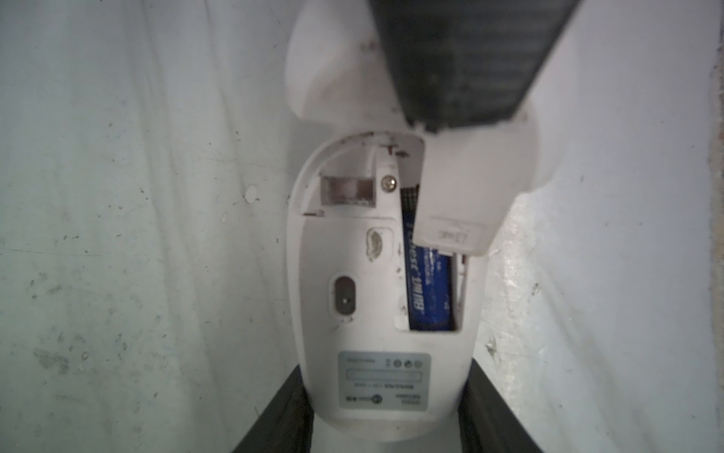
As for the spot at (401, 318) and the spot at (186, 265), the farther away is the spot at (186, 265).
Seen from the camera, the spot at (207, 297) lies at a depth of 10.4 cm.
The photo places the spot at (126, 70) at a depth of 11.5 cm.
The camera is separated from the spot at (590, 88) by 9.5 cm.
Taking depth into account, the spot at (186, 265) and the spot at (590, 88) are 17.2 cm apart.
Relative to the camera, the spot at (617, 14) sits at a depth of 9.6 cm.
